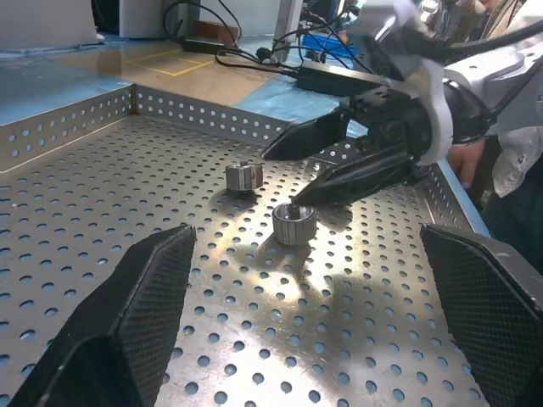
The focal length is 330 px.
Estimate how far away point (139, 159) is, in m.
0.342
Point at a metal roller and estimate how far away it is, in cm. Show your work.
Position in the image: (294, 220)
Edge pixels: (273, 224), (316, 224)
Size in the image = 316 − 273 = 43 px
Physical size ≈ 3.3 cm
Depth = focal length × physical size ÷ size in the image = 330 × 3.3 ÷ 43 = 25.3 cm
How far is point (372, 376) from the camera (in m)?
0.172
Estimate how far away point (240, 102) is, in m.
0.574
